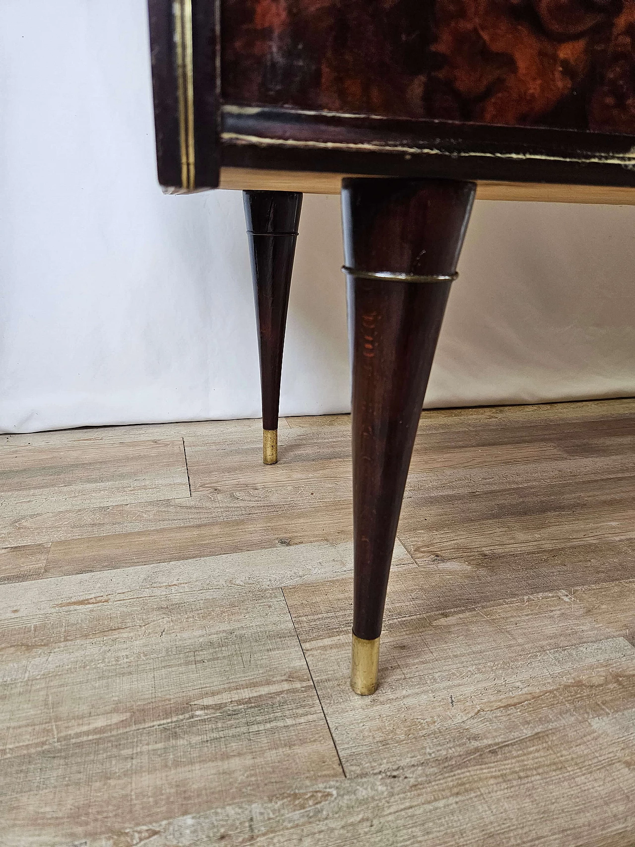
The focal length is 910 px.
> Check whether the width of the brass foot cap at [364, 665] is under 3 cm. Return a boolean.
true
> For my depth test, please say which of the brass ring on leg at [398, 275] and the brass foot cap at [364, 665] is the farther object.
brass foot cap
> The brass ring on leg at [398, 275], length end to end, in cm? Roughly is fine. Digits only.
5
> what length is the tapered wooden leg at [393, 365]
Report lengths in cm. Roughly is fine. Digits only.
25
